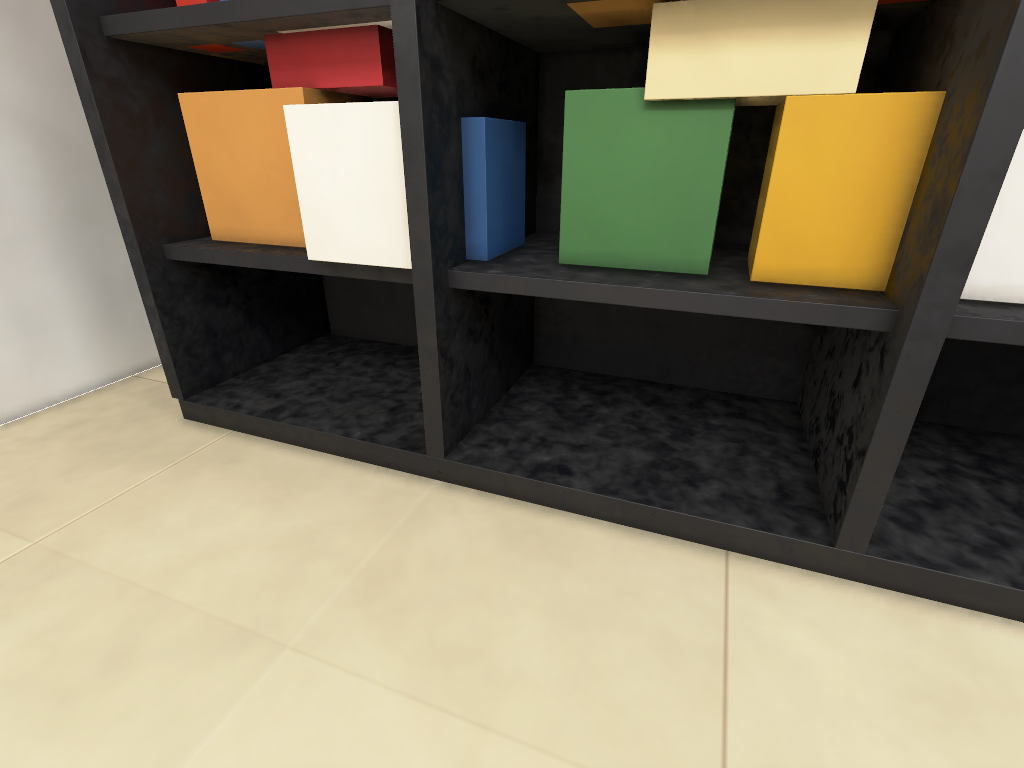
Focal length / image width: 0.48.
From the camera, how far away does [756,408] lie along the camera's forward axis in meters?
1.320

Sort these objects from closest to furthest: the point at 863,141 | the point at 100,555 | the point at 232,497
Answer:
the point at 863,141
the point at 100,555
the point at 232,497

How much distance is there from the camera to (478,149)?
957 mm

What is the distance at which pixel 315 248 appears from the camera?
1.034m

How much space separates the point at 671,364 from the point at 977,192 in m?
0.842

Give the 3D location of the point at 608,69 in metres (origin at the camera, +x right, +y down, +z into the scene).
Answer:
(0.228, -0.743, 1.211)

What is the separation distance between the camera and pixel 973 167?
61.0cm

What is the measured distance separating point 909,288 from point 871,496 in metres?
0.322

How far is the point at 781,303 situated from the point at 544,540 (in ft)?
1.887

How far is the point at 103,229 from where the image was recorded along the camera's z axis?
151.7 cm

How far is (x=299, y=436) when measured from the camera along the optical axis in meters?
1.246

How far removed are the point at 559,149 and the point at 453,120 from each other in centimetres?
47.7

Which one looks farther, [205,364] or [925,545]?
[205,364]

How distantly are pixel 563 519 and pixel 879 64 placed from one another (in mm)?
1116

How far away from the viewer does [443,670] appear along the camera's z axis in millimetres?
722

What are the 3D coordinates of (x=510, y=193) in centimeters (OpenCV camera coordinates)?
(-0.3, -40.7, 109.5)

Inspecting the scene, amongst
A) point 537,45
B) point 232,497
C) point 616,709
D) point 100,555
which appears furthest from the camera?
point 537,45

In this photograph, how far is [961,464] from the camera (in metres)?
1.086

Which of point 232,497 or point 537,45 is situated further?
point 537,45

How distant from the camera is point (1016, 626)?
31.06 inches

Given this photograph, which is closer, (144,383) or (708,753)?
(708,753)

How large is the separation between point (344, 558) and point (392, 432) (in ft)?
1.151

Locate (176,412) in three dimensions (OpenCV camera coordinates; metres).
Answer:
(-0.934, 0.079, 1.427)
